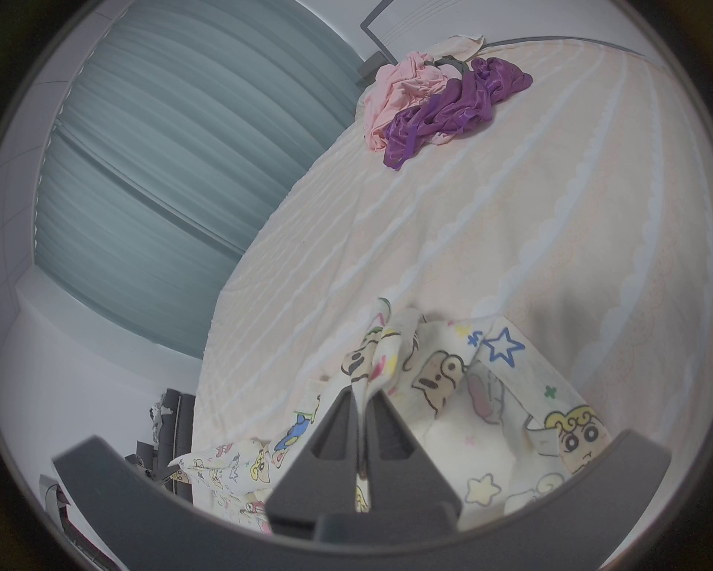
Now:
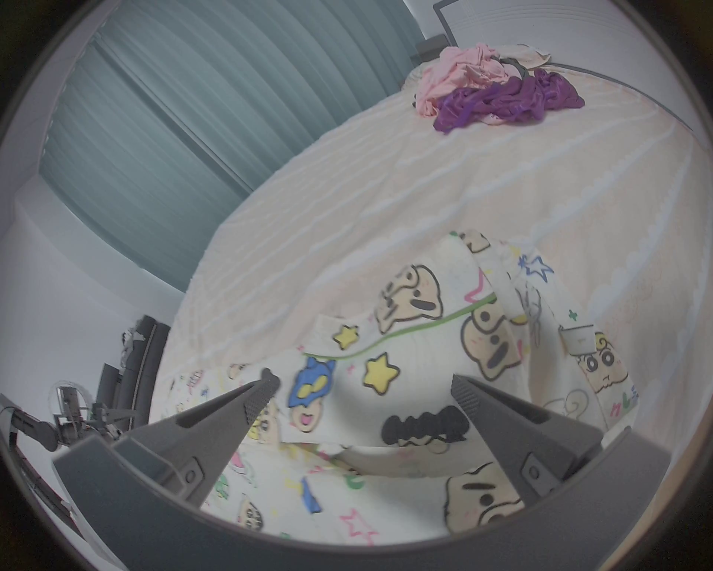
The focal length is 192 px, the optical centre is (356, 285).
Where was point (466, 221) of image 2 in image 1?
[426, 290]
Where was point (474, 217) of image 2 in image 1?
[434, 282]
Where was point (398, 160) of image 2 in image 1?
[357, 214]
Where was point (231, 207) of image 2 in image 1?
[228, 271]
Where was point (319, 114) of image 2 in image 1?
[288, 165]
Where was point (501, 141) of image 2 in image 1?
[453, 165]
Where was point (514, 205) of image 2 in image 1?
[476, 255]
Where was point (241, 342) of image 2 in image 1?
[255, 426]
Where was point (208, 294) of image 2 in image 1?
[220, 371]
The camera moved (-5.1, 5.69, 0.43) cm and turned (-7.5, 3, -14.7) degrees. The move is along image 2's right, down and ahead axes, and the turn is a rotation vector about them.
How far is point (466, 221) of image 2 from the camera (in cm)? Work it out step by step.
Match in image 1: (426, 290)
Lens distortion: too large to triangulate
Estimated depth ≈ 16.2 cm
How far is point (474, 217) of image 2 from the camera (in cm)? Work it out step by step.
Match in image 1: (434, 282)
Lens distortion: too large to triangulate
Estimated depth ≈ 15.9 cm
